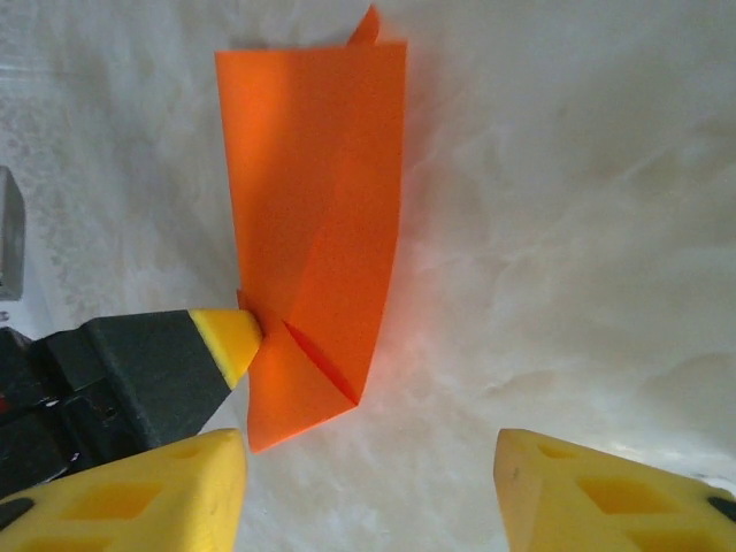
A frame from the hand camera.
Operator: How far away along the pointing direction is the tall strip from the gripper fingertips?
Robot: 83 mm
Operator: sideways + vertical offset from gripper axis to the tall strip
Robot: left: 18 mm; up: 27 mm
